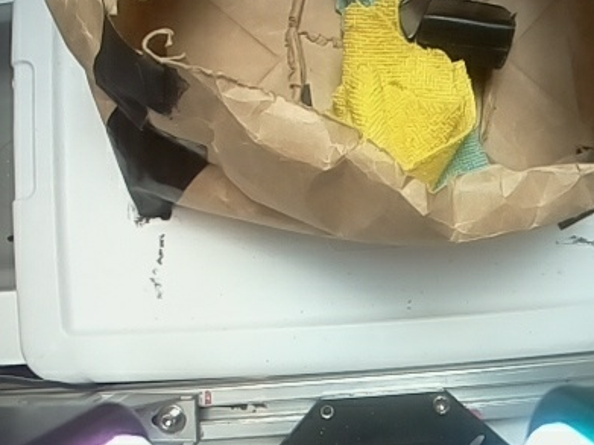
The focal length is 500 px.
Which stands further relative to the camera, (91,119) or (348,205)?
(91,119)

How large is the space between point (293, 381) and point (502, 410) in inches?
4.49

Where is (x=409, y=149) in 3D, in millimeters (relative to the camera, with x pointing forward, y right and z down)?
(249, 56, -36)

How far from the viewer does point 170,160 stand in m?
0.227

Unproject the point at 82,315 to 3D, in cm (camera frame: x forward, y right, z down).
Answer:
(28.0, -12.0, 5.1)

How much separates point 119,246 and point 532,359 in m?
0.235

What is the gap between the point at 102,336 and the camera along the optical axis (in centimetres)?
27.7

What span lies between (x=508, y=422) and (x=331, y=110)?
197 mm

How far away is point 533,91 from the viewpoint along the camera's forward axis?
276 mm

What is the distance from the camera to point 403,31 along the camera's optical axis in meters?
0.255

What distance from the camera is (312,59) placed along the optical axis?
29.0 centimetres

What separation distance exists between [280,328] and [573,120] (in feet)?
0.658

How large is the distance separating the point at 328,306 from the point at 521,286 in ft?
0.347

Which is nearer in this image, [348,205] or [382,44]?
[348,205]

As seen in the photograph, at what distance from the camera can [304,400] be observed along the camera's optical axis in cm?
26.4

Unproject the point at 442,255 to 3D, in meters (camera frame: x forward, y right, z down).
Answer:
(0.268, 0.079, 0.018)

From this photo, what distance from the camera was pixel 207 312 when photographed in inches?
10.82

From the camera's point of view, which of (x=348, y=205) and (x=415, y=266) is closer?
(x=348, y=205)

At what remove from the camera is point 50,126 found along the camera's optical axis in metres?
0.293

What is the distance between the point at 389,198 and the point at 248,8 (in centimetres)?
17.6

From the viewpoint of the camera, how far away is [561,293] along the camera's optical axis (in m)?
0.261
